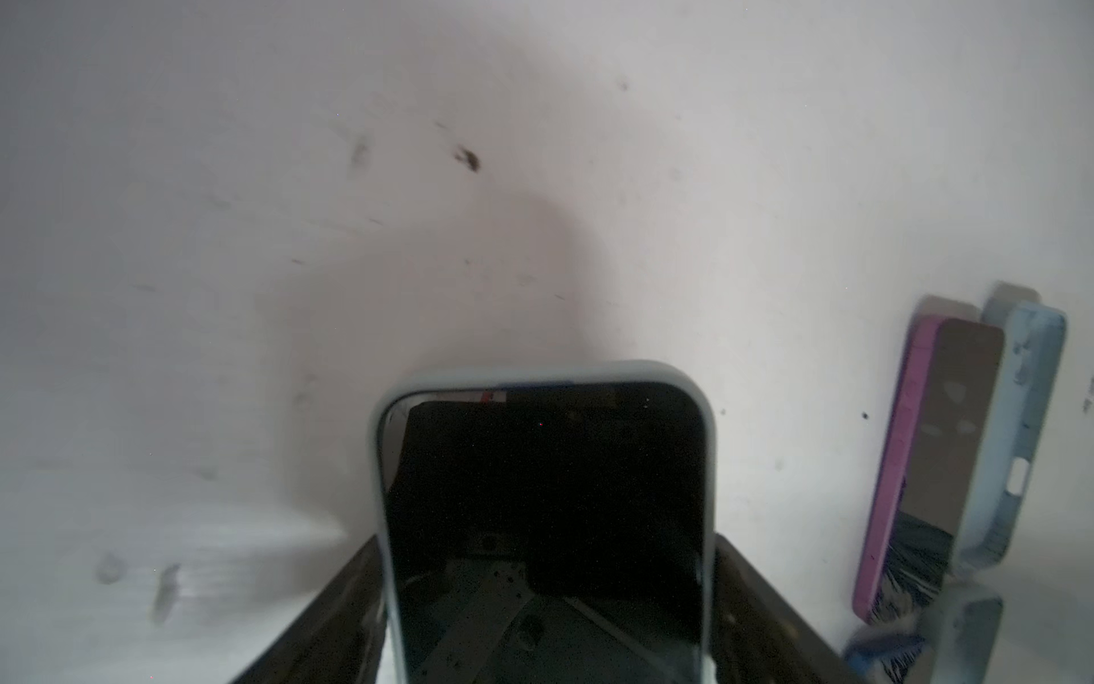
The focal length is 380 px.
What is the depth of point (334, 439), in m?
0.090
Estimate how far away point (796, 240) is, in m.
0.141
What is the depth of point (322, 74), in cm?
7.9
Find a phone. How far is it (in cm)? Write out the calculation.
Position in the image: (955, 350)
Opposite edges: (889, 619), (962, 319)
Apparent size = √((962 − 889)² + (619 − 319)²) = 309 px
True size ≈ 14.7 cm
Depth = focal length × true size / apparent size = 380 × 14.7 / 309 = 18.1 cm
